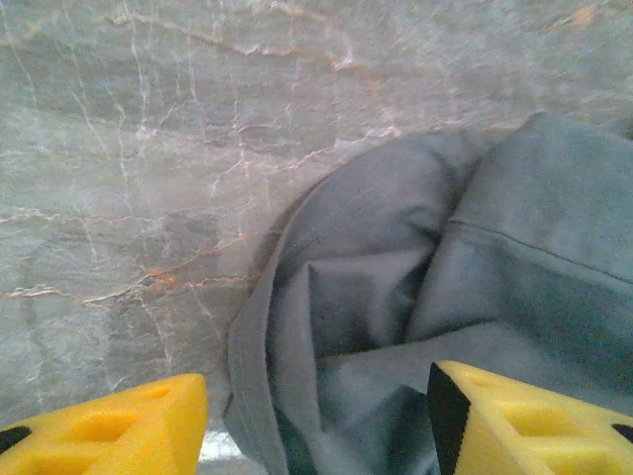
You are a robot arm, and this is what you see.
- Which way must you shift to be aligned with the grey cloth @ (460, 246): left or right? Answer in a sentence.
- In the photo, the grey cloth @ (460, 246) is found to the right of the gripper.
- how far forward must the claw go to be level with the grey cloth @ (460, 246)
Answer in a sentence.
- In the gripper's forward direction, the gap from the tips to the grey cloth @ (460, 246) measures 79 millimeters.
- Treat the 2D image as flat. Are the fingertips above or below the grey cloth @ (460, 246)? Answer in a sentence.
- The fingertips appear below the grey cloth @ (460, 246) in the 2D image.
